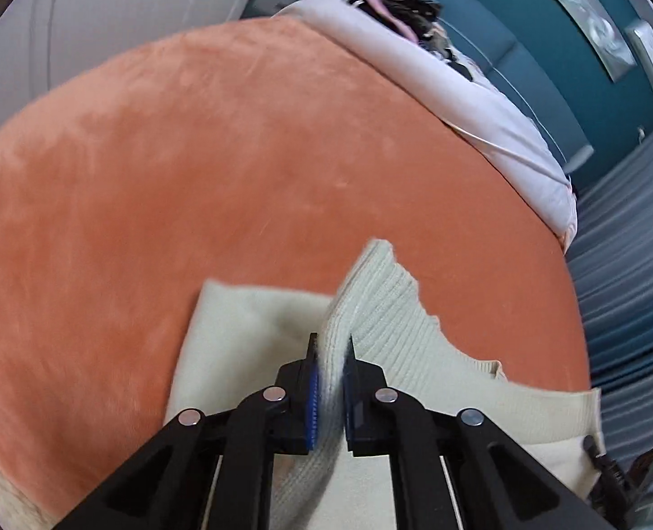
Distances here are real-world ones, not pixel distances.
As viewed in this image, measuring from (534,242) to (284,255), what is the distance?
940 mm

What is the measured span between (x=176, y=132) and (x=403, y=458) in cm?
31.2

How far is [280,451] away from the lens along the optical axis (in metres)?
0.065

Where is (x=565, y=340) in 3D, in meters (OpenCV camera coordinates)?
(0.778, 0.245, 0.629)

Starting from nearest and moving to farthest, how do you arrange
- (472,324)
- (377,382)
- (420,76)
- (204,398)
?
1. (377,382)
2. (204,398)
3. (472,324)
4. (420,76)

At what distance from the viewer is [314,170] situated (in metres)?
0.313

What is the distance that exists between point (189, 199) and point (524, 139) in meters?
1.257

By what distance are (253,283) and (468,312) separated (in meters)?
0.300

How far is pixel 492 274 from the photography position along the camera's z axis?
0.452 m

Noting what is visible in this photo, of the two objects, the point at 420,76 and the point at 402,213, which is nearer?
the point at 402,213

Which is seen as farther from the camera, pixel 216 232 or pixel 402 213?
pixel 402 213

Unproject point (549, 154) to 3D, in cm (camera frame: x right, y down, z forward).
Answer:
(114.8, -57.7, 100.4)

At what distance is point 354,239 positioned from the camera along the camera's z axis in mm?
294

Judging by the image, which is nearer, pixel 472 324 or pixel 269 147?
pixel 269 147

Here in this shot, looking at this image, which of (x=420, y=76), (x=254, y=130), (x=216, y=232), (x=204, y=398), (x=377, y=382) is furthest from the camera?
(x=420, y=76)

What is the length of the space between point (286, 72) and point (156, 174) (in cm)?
33.6

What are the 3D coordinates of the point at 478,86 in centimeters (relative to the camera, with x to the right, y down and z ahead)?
(59.1, -70.4, 80.1)

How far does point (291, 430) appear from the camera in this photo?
0.220 feet

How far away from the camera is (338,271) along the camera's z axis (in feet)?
0.864

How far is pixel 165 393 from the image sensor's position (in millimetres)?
145

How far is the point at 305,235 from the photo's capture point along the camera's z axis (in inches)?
10.35

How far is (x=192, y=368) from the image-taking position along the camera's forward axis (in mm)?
152

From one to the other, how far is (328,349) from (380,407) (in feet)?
0.130
